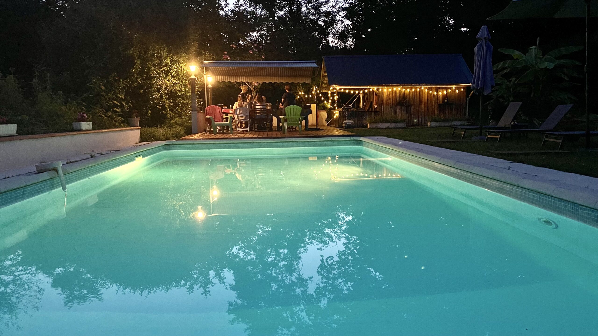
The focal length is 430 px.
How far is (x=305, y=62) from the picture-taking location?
1501 centimetres

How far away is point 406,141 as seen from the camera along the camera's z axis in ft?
34.0

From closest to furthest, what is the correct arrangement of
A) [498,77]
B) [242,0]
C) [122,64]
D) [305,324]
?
1. [305,324]
2. [122,64]
3. [498,77]
4. [242,0]

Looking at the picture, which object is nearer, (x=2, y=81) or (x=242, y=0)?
(x=2, y=81)

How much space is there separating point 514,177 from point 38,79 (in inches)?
586

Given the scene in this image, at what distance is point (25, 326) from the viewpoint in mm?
2375

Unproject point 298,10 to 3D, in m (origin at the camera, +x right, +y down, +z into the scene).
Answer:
(-0.04, -11.21, 30.55)

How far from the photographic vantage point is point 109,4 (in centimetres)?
1555

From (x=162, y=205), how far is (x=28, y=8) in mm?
21463

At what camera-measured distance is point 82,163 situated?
684 centimetres

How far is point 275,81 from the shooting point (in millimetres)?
17094

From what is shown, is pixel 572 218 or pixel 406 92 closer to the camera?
pixel 572 218

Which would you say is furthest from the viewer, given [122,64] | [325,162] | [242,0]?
[242,0]

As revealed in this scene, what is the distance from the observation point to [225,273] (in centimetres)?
312

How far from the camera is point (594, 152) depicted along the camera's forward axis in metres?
7.14

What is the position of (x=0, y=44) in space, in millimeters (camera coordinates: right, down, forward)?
(-13458, -5580, 19312)

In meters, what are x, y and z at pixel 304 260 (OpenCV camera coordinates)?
(0.04, 0.74, 3.40)

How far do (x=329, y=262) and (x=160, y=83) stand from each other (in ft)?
41.8

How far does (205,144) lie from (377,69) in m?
12.1

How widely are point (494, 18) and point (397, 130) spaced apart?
27.7 ft

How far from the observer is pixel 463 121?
19359 millimetres

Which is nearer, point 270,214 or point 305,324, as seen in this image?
point 305,324

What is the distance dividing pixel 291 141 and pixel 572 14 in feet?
21.9
